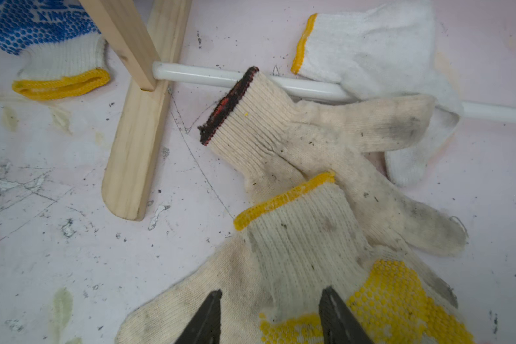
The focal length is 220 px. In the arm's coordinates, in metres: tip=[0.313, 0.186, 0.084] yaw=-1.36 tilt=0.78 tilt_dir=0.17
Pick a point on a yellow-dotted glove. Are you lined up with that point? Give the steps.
Yellow-dotted glove: pixel (297, 256)
Where the gripper would land, going straight down: (267, 291)
Gap right in the image ≈ 0.017 m
Gap up in the image ≈ 0.017 m
Image right, in the arm's axes = (cos(yaw), sin(yaw)) = (cos(-1.36), sin(-1.36)) = (0.209, -0.978)
Image up, in the arm's axes = (-sin(yaw), cos(yaw)) = (0.978, 0.209)
Move = gap right · image right + gap up · image up = 0.017 · (0.209, -0.978) + 0.017 · (0.978, 0.209) = (0.020, -0.013) m
Target = tip + move = (0.313, 0.186) + (0.020, -0.013) = (0.333, 0.173) m
Length of the move = √(0.020² + (-0.013)²) = 0.024 m
Lined up (within 0.02 m)? 0.024 ≥ 0.02, so no
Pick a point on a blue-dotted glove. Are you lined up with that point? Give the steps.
Blue-dotted glove: pixel (37, 22)
Where the gripper would land, going straight down: (267, 291)
Gap right in the image ≈ -0.212 m
Gap up in the image ≈ 0.201 m
Image right, in the arm's axes = (cos(yaw), sin(yaw)) = (cos(-1.36), sin(-1.36)) = (0.209, -0.978)
Image up, in the arm's axes = (-sin(yaw), cos(yaw)) = (0.978, 0.209)
Move = gap right · image right + gap up · image up = -0.212 · (0.209, -0.978) + 0.201 · (0.978, 0.209) = (0.152, 0.249) m
Target = tip + move = (0.313, 0.186) + (0.152, 0.249) = (0.465, 0.435) m
Length of the move = √(0.152² + 0.249²) = 0.292 m
Lined up (within 0.02 m)? 0.292 ≥ 0.02, so no
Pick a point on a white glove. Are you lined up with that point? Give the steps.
White glove: pixel (372, 43)
Where the gripper would land, going straight down: (267, 291)
Gap right in the image ≈ 0.082 m
Gap up in the image ≈ 0.169 m
Image right, in the arm's axes = (cos(yaw), sin(yaw)) = (cos(-1.36), sin(-1.36)) = (0.209, -0.978)
Image up, in the arm's axes = (-sin(yaw), cos(yaw)) = (0.978, 0.209)
Move = gap right · image right + gap up · image up = 0.082 · (0.209, -0.978) + 0.169 · (0.978, 0.209) = (0.182, -0.045) m
Target = tip + move = (0.313, 0.186) + (0.182, -0.045) = (0.495, 0.141) m
Length of the move = √(0.182² + (-0.045)²) = 0.187 m
Lined up (within 0.02 m)? 0.187 ≥ 0.02, so no
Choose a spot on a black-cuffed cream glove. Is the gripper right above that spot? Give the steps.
Black-cuffed cream glove: pixel (331, 147)
Where the gripper would land, going straight down: (267, 291)
Gap right in the image ≈ 0.044 m
Gap up in the image ≈ 0.085 m
Image right, in the arm's axes = (cos(yaw), sin(yaw)) = (cos(-1.36), sin(-1.36)) = (0.209, -0.978)
Image up, in the arm's axes = (-sin(yaw), cos(yaw)) = (0.978, 0.209)
Move = gap right · image right + gap up · image up = 0.044 · (0.209, -0.978) + 0.085 · (0.978, 0.209) = (0.092, -0.025) m
Target = tip + move = (0.313, 0.186) + (0.092, -0.025) = (0.405, 0.161) m
Length of the move = √(0.092² + (-0.025)²) = 0.095 m
Lined up (within 0.02 m)? 0.095 ≥ 0.02, so no
